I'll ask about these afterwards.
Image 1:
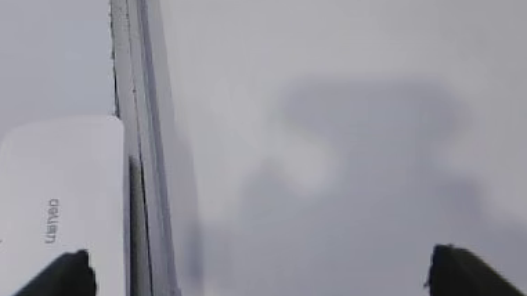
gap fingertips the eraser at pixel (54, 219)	20.7 cm
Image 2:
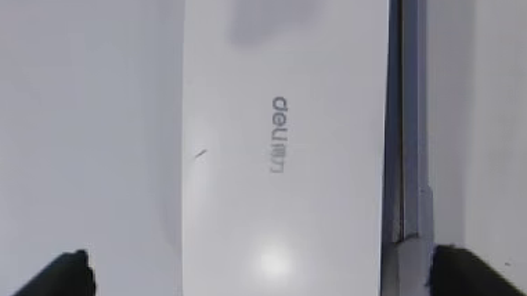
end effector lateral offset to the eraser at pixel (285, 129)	right by 1.0 cm
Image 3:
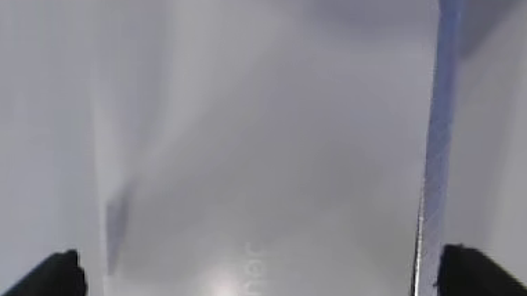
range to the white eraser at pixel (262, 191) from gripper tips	1.9 cm
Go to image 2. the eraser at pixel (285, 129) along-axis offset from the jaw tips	8.7 cm
